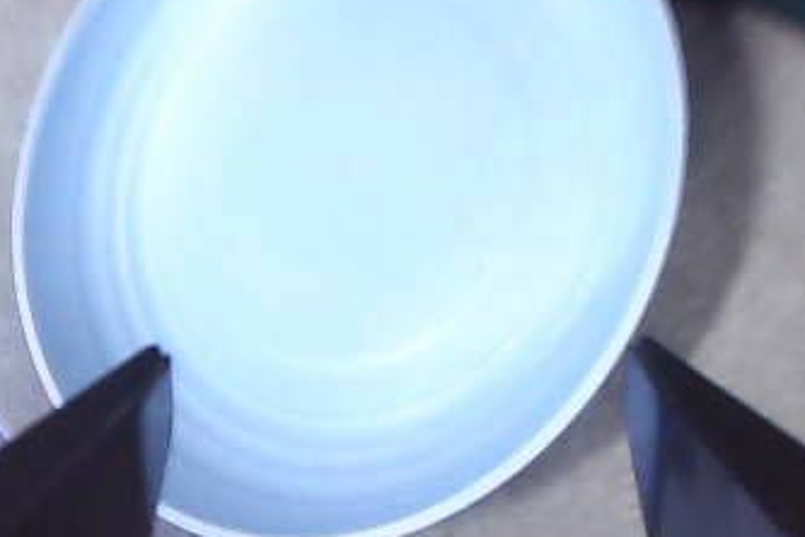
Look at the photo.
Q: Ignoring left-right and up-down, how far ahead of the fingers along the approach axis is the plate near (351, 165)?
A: About 182 millimetres
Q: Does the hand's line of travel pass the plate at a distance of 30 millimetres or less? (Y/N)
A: N
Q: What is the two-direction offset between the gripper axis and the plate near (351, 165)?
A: Left 13 millimetres / down 54 millimetres
